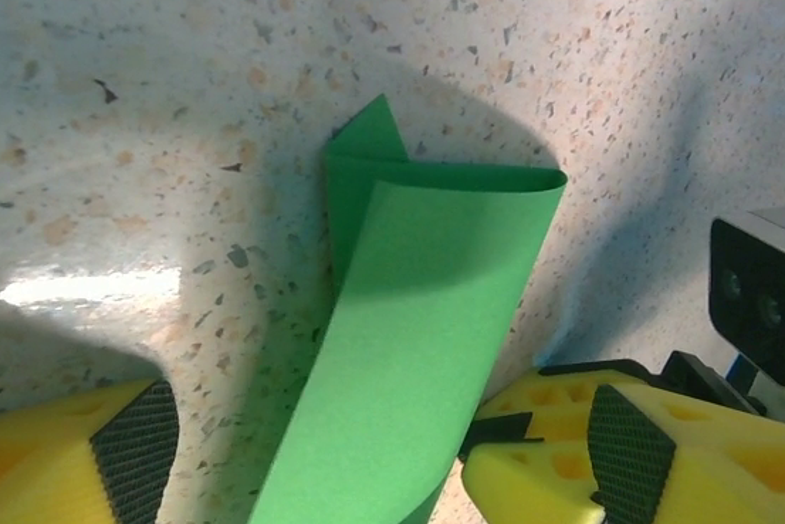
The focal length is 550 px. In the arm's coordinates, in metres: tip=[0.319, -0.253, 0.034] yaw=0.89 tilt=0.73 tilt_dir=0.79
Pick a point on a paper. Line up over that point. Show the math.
Paper: pixel (416, 334)
Spot straight below the gripper: (326, 357)
Error right in the image ≈ 0.020 m
Error up in the image ≈ -0.004 m
Image right, in the arm's axes = (cos(yaw), sin(yaw)) = (cos(0.89), sin(0.89)) = (0.629, 0.777)
Image up, in the arm's axes = (-sin(yaw), cos(yaw)) = (-0.777, 0.629)
Move = error right * image right + error up * image up = 0.020 * (0.629, 0.777) + (-0.004) * (-0.777, 0.629) = (0.016, 0.013) m
Target = tip + move = (0.319, -0.253) + (0.016, 0.013) = (0.335, -0.240) m
Length of the move = sqrt(0.016^2 + 0.013^2) = 0.021 m
Lined up before moving (within 0.02 m)? 0.021 >= 0.02, so no
